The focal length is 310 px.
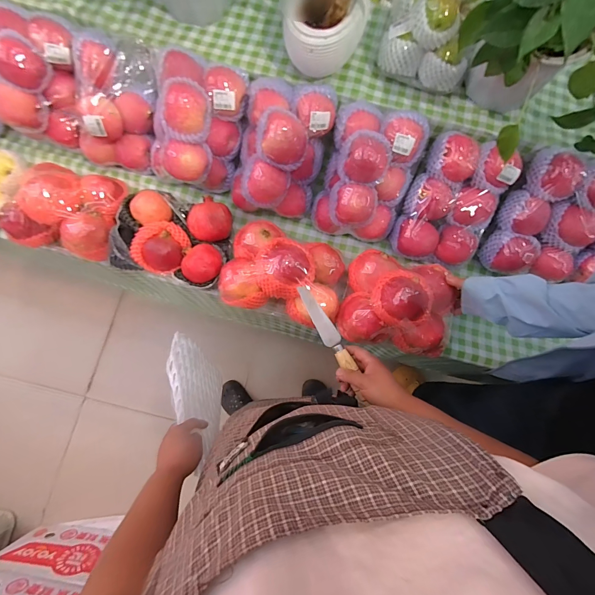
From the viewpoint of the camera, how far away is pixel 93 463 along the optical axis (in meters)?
1.348

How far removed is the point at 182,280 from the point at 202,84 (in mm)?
375

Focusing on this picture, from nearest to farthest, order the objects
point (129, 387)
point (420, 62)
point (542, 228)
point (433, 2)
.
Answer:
point (433, 2)
point (420, 62)
point (542, 228)
point (129, 387)

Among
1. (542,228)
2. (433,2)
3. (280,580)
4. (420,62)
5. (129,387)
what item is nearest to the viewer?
(280,580)

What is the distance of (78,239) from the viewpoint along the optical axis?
25.88 inches

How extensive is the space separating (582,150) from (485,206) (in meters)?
0.197

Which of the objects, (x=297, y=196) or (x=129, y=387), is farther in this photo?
(x=129, y=387)

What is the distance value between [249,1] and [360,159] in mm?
397

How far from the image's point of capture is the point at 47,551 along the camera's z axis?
109.6 cm

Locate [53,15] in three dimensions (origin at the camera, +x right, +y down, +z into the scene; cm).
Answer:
(-45.6, -52.6, 58.5)

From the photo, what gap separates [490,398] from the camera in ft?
2.665

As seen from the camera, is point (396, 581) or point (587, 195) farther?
point (587, 195)

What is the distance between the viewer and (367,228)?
2.166 feet

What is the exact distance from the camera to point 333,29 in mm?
505

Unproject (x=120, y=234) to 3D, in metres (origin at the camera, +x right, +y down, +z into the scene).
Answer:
(-0.376, -0.134, 0.665)

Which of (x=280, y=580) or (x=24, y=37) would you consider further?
(x=24, y=37)

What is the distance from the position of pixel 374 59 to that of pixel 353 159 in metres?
0.224

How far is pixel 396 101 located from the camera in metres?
0.612

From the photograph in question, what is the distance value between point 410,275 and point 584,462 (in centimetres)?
35.3

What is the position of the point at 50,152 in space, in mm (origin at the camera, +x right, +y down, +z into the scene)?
(-588, -346, 746)

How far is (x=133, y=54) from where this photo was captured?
58.9cm

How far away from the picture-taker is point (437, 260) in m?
0.706

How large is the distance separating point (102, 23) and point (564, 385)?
3.668 feet
